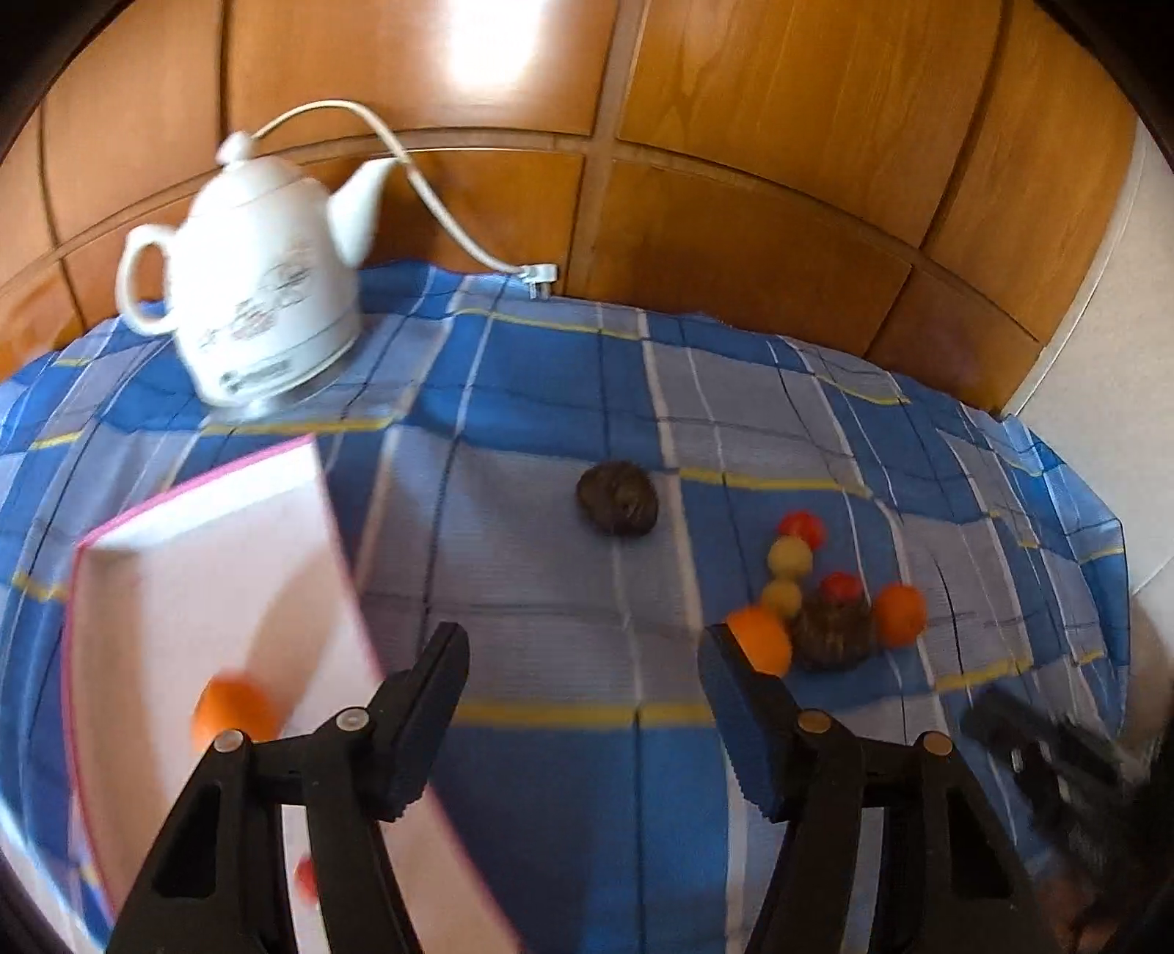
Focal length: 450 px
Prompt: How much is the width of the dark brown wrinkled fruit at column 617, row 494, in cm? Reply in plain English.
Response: The breadth of the dark brown wrinkled fruit at column 617, row 494 is about 4.2 centimeters.

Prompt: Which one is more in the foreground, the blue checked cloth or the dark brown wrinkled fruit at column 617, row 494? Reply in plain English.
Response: Of the blue checked cloth and the dark brown wrinkled fruit at column 617, row 494, the camera is closer to the blue checked cloth.

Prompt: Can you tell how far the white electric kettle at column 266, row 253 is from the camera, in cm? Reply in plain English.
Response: The camera depth at the white electric kettle at column 266, row 253 is 18.5 centimeters.

